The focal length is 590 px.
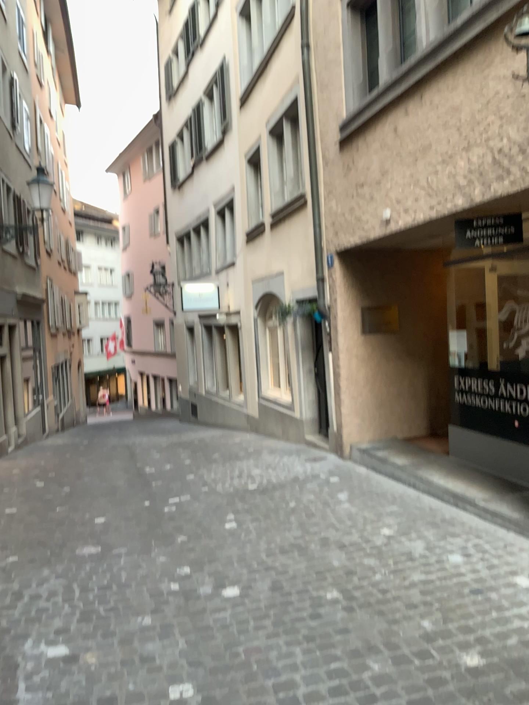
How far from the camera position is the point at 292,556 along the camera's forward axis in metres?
4.13

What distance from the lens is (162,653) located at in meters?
2.96

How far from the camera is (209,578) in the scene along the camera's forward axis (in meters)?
3.87

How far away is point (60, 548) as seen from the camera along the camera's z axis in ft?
14.9

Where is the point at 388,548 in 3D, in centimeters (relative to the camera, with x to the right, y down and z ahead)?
(85, 137, 411)

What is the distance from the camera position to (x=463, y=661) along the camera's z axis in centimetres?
269

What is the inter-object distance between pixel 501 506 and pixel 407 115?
3.31 m

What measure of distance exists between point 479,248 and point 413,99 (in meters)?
1.36

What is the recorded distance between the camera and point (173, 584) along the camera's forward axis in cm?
381

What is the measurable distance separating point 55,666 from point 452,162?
166 inches

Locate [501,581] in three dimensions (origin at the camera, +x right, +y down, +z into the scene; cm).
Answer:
(138, 135, 348)

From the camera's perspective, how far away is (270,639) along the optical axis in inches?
120

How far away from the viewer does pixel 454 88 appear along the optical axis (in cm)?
450

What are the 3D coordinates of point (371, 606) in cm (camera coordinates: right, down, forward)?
(59, 142, 330)

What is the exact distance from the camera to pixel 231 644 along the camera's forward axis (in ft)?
9.90
